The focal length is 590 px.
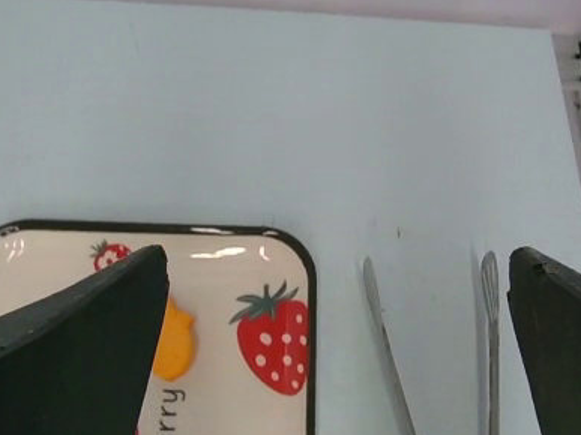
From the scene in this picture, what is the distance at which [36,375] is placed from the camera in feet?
0.30

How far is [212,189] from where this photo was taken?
0.51m

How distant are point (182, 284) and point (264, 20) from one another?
11.05 inches

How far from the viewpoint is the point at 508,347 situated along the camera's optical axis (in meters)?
0.46

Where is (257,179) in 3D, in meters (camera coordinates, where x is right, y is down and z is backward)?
(-0.028, -0.033, -0.513)

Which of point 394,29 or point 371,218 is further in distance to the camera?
point 394,29

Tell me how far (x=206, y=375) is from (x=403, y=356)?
0.489ft

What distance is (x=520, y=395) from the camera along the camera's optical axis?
44.0cm

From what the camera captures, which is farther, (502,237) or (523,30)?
(523,30)

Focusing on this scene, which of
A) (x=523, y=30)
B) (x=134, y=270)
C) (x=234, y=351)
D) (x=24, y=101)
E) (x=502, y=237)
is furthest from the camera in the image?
(x=523, y=30)

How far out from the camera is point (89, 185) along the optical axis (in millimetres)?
509

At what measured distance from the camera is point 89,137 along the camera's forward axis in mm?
528

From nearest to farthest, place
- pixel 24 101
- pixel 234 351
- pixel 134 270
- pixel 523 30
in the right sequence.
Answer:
pixel 134 270, pixel 234 351, pixel 24 101, pixel 523 30

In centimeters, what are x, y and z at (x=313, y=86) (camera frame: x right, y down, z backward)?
(2.2, -12.5, -55.4)

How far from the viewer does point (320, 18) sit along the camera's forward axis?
0.59m

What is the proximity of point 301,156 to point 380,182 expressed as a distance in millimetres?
74

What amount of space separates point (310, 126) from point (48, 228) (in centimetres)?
23.5

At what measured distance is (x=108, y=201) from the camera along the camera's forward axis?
0.50 m

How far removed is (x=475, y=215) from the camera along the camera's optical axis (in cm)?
50.2

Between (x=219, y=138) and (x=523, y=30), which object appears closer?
(x=219, y=138)

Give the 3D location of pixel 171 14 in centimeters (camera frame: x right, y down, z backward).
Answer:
(-11.7, -20.2, -58.5)

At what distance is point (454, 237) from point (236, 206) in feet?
0.61

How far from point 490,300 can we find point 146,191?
0.30 meters
